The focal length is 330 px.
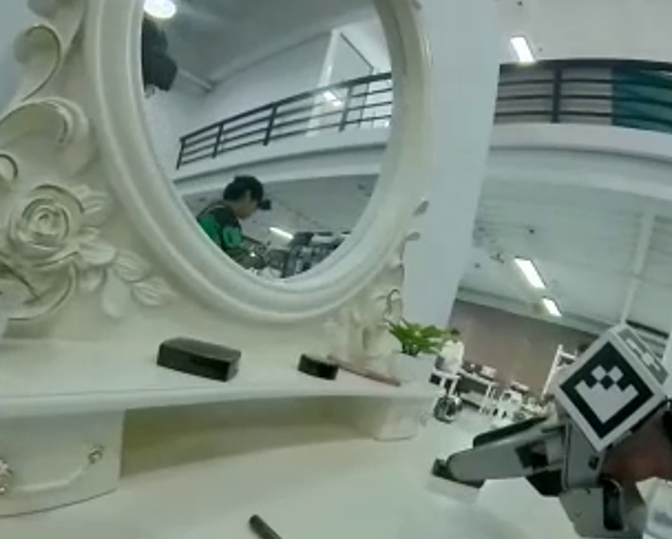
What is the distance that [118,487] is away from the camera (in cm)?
17.8

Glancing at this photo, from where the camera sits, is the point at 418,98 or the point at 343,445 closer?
the point at 343,445

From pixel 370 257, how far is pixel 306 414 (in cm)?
26.6

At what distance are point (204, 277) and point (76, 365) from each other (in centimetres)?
16.3

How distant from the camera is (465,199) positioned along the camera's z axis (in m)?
0.890

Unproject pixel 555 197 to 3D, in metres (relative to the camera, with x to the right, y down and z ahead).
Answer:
(1.907, -0.719, 2.893)

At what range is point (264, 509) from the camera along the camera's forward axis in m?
0.215

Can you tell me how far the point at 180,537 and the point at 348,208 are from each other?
4.422 m

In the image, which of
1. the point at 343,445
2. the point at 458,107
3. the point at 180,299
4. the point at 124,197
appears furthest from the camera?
the point at 458,107

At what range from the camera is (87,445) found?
154mm

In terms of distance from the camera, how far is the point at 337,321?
20.56 inches

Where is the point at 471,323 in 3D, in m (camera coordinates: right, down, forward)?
(2.186, 0.773, 5.316)

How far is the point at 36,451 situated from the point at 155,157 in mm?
258

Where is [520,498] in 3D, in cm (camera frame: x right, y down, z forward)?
(28.4, 30.0, 38.5)

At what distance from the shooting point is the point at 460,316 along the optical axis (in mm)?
5426

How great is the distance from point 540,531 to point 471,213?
0.804 m

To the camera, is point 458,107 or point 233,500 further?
point 458,107

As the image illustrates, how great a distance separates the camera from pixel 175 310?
32.1cm

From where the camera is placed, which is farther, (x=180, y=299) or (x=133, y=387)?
(x=180, y=299)

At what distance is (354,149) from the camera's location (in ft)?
13.339

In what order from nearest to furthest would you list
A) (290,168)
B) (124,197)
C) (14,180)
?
1. (14,180)
2. (124,197)
3. (290,168)

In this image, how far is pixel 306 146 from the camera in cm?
446.0

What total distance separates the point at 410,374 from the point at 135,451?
41.8 centimetres
